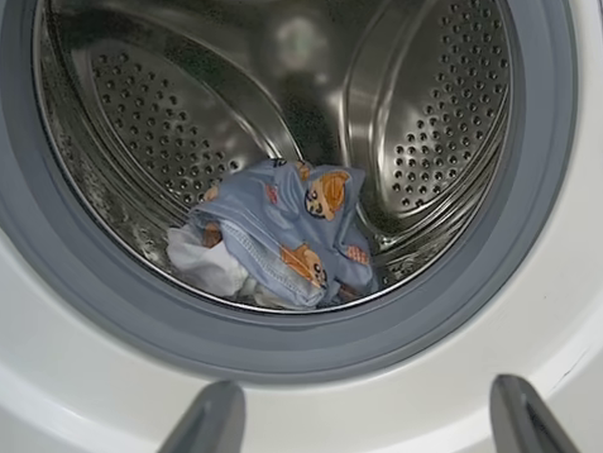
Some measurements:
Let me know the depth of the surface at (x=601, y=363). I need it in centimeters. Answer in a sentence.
The range from the camera to the surface at (x=601, y=363) is 36.6 centimeters.

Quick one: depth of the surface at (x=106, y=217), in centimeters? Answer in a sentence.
The camera sees the surface at (x=106, y=217) at a depth of 45.3 centimeters.

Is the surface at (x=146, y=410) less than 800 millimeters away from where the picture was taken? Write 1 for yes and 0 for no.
1

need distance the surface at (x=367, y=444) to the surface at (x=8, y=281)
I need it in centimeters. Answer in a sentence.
distance from the surface at (x=367, y=444) to the surface at (x=8, y=281) is roughly 24.6 centimeters

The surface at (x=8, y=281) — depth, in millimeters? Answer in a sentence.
From where the picture was taken, the surface at (x=8, y=281) is about 376 millimeters away.

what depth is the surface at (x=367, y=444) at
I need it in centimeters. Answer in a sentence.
From the viewpoint of this photo, the surface at (x=367, y=444) is 41.7 centimeters away.

